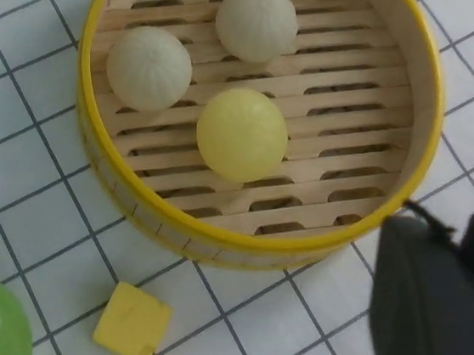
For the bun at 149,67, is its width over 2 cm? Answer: yep
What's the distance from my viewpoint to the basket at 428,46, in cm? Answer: Roughly 47.2 cm.
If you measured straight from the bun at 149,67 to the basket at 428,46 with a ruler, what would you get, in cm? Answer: Around 17.4 cm, point to point.
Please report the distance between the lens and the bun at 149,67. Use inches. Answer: Close to 17.6 in.
